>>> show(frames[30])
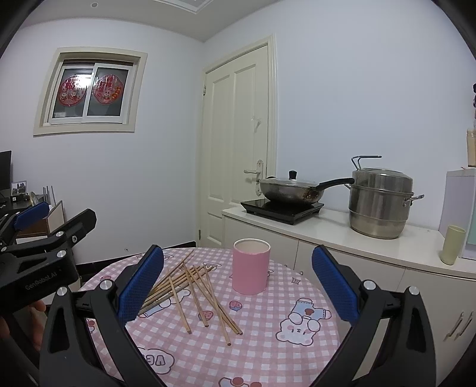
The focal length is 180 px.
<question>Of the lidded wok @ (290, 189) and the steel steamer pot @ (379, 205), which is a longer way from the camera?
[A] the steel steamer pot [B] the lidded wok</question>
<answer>[B]</answer>
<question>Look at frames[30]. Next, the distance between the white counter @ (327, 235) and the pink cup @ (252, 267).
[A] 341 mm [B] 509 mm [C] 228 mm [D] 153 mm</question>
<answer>[A]</answer>
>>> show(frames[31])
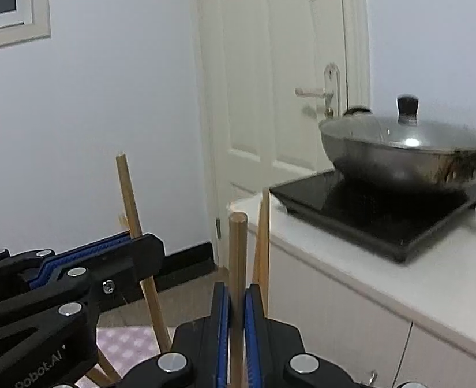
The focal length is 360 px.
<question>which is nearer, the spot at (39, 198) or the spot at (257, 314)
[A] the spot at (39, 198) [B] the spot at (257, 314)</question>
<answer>[B]</answer>
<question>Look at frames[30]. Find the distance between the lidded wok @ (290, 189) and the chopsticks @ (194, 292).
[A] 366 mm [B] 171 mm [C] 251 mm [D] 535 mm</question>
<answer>[D]</answer>
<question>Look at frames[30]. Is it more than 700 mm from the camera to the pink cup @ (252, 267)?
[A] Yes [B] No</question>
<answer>[B]</answer>
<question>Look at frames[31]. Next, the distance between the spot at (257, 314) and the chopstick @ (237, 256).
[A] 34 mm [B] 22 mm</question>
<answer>[B]</answer>
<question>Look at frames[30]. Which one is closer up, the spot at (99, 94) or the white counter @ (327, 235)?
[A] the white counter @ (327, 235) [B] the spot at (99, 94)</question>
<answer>[A]</answer>
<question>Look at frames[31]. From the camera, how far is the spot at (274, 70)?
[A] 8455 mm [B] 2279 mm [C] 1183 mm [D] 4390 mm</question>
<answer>[C]</answer>
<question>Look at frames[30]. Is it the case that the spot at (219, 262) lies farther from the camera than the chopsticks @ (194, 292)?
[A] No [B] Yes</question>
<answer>[B]</answer>
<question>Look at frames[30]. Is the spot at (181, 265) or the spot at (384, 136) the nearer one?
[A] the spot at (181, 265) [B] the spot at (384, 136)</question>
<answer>[A]</answer>
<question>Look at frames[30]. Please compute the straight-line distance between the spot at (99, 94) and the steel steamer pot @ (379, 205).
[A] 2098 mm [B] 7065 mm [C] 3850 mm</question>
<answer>[A]</answer>
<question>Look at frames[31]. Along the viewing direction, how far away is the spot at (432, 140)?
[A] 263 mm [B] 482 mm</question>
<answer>[B]</answer>
